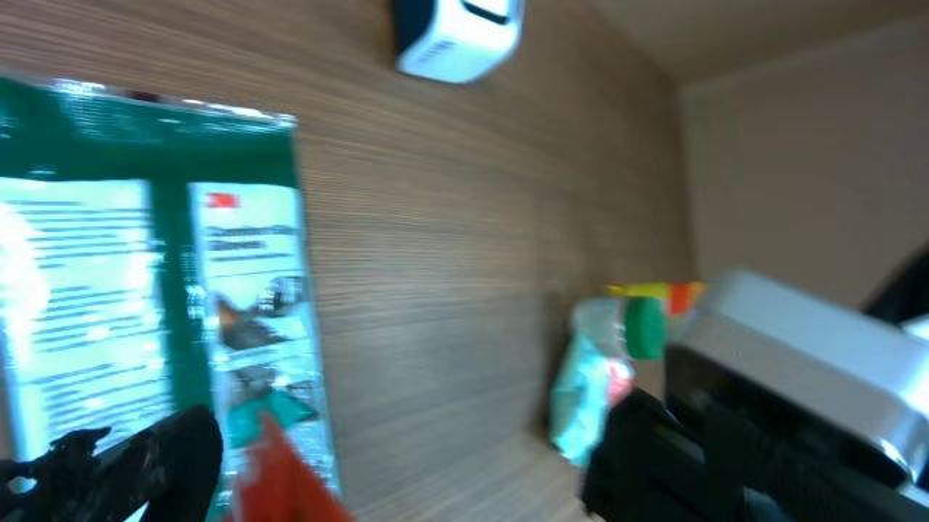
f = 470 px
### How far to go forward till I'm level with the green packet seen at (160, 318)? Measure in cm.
10.3 cm

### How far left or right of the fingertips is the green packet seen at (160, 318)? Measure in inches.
left: 5.3 in

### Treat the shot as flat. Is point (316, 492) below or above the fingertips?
below

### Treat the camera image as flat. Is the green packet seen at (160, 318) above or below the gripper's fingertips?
above

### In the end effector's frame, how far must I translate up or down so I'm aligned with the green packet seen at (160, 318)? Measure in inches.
down: 1.6 in

